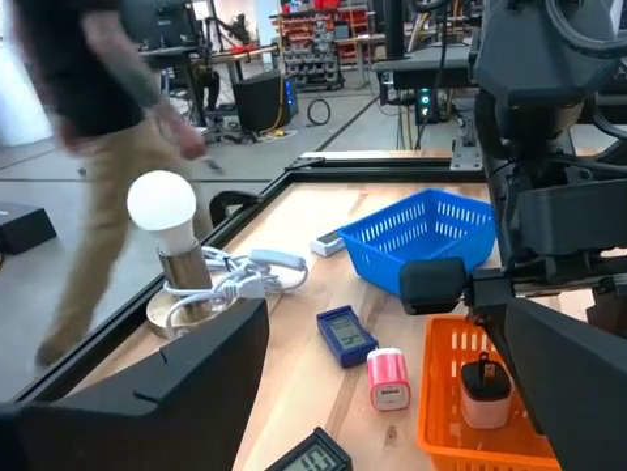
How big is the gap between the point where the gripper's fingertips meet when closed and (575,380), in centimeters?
4.5

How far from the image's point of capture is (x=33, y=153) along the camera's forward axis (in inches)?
212.55

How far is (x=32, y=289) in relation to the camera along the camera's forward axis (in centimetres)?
248.8

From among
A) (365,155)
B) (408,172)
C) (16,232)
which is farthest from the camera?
(16,232)

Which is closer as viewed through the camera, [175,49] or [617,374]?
[617,374]

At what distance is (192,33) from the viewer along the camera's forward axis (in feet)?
13.864

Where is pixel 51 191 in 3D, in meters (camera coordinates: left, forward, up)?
(2.355, 4.028, 0.394)

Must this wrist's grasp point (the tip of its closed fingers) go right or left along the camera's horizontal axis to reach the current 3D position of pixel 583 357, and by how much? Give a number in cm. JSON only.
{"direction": "right", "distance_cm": 2.9}

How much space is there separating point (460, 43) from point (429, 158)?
0.497 metres

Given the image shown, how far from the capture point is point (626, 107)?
0.773 meters

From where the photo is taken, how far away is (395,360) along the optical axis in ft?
1.004

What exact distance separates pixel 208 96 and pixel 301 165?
14.224ft

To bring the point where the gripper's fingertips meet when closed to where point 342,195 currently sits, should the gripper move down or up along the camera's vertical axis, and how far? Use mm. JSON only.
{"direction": "up", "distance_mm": 85}

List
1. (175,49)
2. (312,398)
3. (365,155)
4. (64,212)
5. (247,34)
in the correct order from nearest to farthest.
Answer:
(312,398) < (365,155) < (64,212) < (175,49) < (247,34)

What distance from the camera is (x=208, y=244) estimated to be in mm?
558

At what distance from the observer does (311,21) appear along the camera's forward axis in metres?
4.868

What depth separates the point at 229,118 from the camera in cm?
497.4

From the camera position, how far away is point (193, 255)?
41.9 cm

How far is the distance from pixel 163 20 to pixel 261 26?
1116 mm

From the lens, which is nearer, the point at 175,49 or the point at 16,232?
the point at 16,232

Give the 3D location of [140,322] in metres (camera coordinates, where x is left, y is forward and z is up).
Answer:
(0.176, 0.448, -0.089)

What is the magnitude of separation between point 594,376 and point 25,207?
3738 millimetres

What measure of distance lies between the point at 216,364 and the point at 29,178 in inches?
207.75

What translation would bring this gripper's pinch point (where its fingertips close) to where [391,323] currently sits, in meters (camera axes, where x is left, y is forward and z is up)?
(-0.053, 0.281, -0.062)

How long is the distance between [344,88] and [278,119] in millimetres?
1258

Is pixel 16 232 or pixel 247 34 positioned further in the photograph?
pixel 247 34

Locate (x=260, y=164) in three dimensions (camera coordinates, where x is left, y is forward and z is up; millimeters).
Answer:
(464, 3866, 638)
